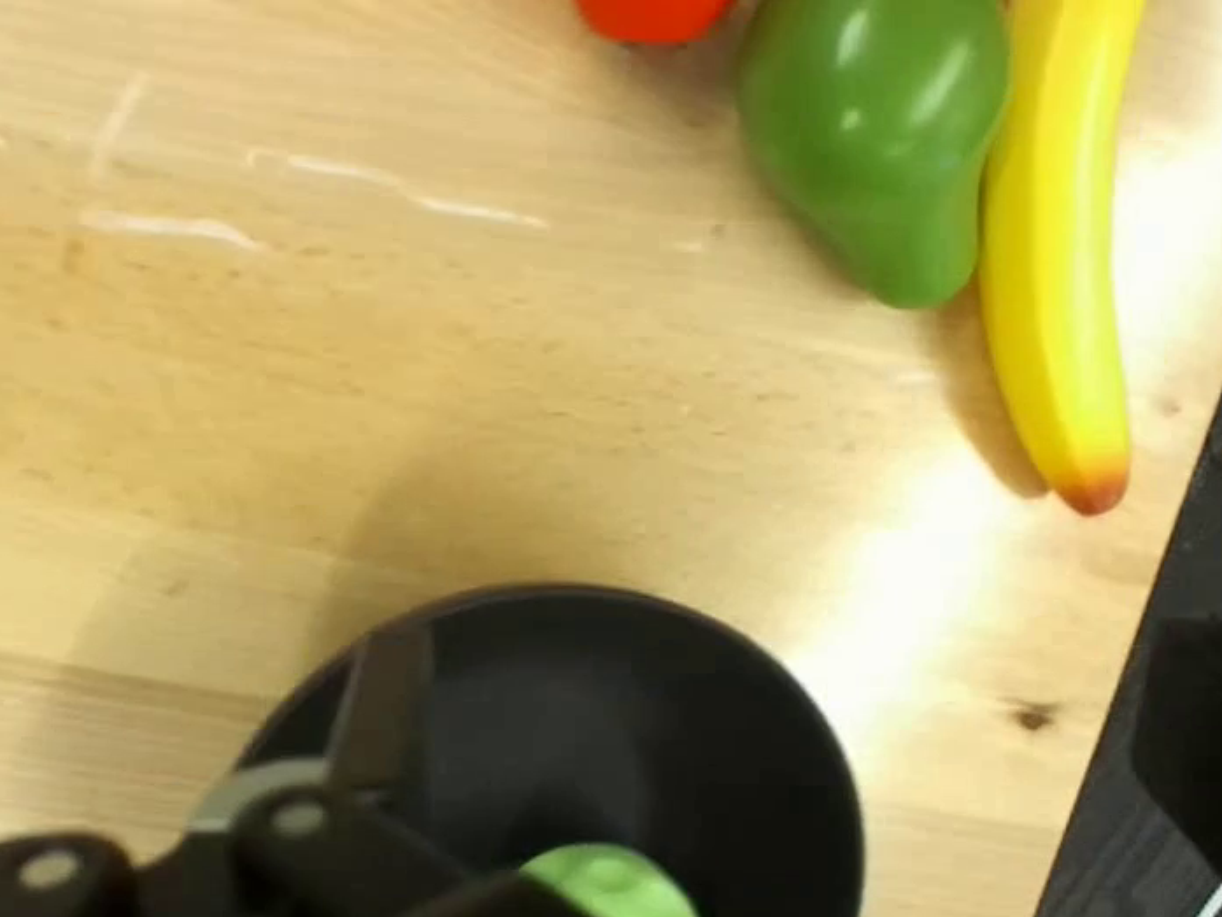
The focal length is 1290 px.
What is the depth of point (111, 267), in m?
0.325
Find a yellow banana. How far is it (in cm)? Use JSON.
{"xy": [1051, 169], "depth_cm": 33.9}
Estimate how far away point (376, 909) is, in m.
0.098
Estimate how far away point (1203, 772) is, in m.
0.147
